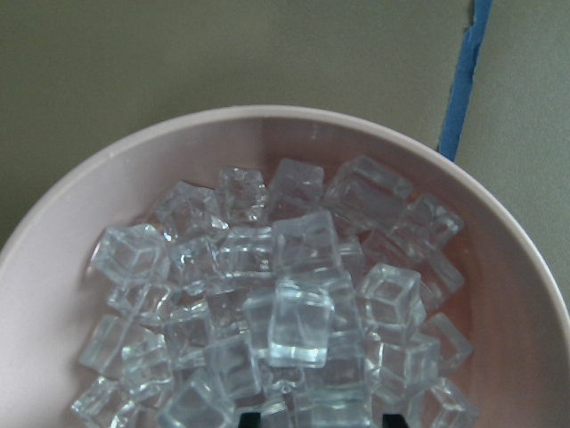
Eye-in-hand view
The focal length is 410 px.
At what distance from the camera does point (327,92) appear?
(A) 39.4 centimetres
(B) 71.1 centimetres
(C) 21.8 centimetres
(C)
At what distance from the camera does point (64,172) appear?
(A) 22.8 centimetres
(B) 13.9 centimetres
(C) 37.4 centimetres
(A)
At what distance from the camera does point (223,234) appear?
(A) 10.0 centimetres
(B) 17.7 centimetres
(B)
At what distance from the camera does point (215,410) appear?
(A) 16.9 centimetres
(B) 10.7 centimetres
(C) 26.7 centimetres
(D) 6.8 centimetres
(A)
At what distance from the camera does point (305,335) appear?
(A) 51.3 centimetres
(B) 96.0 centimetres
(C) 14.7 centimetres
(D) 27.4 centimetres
(C)
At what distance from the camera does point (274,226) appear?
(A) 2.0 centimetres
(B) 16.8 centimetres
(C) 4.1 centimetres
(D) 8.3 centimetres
(B)
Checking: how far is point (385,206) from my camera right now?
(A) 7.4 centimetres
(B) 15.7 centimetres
(B)
